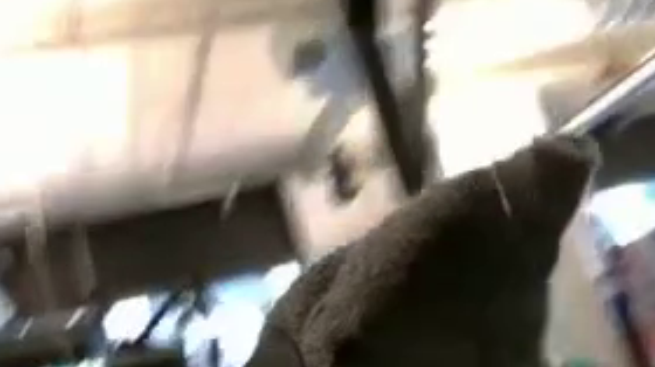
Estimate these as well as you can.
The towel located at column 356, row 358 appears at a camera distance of 9.5 cm.
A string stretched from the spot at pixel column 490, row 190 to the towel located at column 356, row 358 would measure 2.8 cm.
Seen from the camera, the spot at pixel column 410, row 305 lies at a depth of 9.9 cm.
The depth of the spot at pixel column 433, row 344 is 10.0 cm.
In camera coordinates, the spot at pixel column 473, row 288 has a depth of 10.1 cm.
